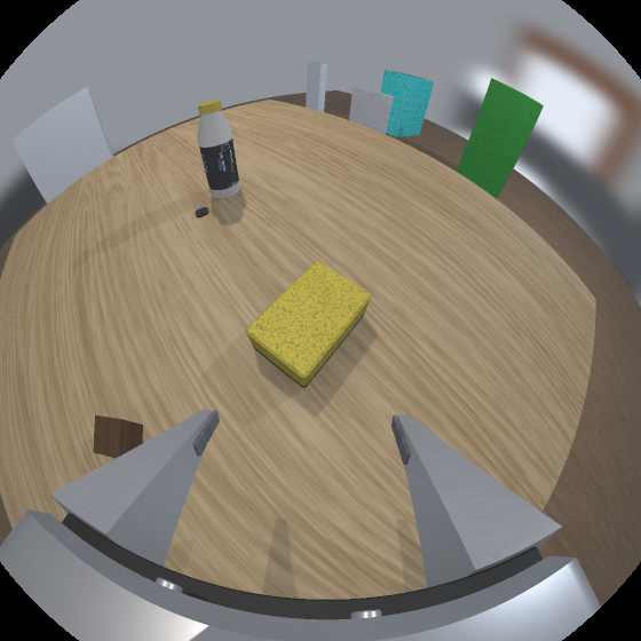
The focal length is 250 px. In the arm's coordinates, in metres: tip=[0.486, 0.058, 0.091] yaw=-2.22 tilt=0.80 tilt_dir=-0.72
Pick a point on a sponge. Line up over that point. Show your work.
Sponge: pixel (308, 322)
Where the gripper would land if lowered vertically: (304, 432)
Error right in the picture ≈ 0.001 m
Error up in the picture ≈ 0.081 m
Picture right, in the arm's axes = (cos(yaw), sin(yaw)) = (cos(-2.22), sin(-2.22)) = (-0.605, -0.797)
Picture up, in the arm's axes = (-sin(yaw), cos(yaw)) = (0.797, -0.605)
Move = error right * picture right + error up * picture up = 0.001 * (-0.605, -0.797) + 0.081 * (0.797, -0.605) = (0.064, -0.050) m
Target = tip + move = (0.486, 0.058) + (0.064, -0.050) = (0.550, 0.008) m
Length of the move = sqrt(0.064^2 + (-0.050)^2) = 0.081 m
Already lined up (within 0.02 m)? 0.081 >= 0.02, so no
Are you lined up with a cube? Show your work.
Cube: pixel (116, 436)
Where the gripper would land if lowered vertically: (304, 432)
Error right in the picture ≈ -0.151 m
Error up in the picture ≈ -0.028 m
Picture right, in the arm's axes = (cos(yaw), sin(yaw)) = (cos(-2.22), sin(-2.22)) = (-0.605, -0.797)
Picture up, in the arm's axes = (-sin(yaw), cos(yaw)) = (0.797, -0.605)
Move = error right * picture right + error up * picture up = -0.151 * (-0.605, -0.797) + (-0.028) * (0.797, -0.605) = (0.069, 0.137) m
Target = tip + move = (0.486, 0.058) + (0.069, 0.137) = (0.555, 0.195) m
Length of the move = sqrt(0.069^2 + 0.137^2) = 0.153 m
Lined up (within 0.02 m)? 0.153 >= 0.02, so no
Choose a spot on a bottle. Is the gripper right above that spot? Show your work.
Bottle: pixel (218, 150)
Where the gripper would land if lowered vertically: (304, 432)
Error right in the picture ≈ -0.131 m
Error up in the picture ≈ 0.308 m
Picture right, in the arm's axes = (cos(yaw), sin(yaw)) = (cos(-2.22), sin(-2.22)) = (-0.605, -0.797)
Picture up, in the arm's axes = (-sin(yaw), cos(yaw)) = (0.797, -0.605)
Move = error right * picture right + error up * picture up = -0.131 * (-0.605, -0.797) + 0.308 * (0.797, -0.605) = (0.325, -0.082) m
Target = tip + move = (0.486, 0.058) + (0.325, -0.082) = (0.811, -0.024) m
Length of the move = sqrt(0.325^2 + (-0.082)^2) = 0.335 m
Lined up (within 0.02 m)? 0.335 >= 0.02, so no
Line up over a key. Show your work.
Key: pixel (200, 211)
Where the gripper would land if lowered vertically: (304, 432)
Error right in the picture ≈ -0.161 m
Error up in the picture ≈ 0.270 m
Picture right, in the arm's axes = (cos(yaw), sin(yaw)) = (cos(-2.22), sin(-2.22)) = (-0.605, -0.797)
Picture up, in the arm's axes = (-sin(yaw), cos(yaw)) = (0.797, -0.605)
Move = error right * picture right + error up * picture up = -0.161 * (-0.605, -0.797) + 0.270 * (0.797, -0.605) = (0.313, -0.035) m
Target = tip + move = (0.486, 0.058) + (0.313, -0.035) = (0.799, 0.023) m
Length of the move = sqrt(0.313^2 + (-0.035)^2) = 0.315 m
Already lined up (within 0.02 m)? 0.315 >= 0.02, so no
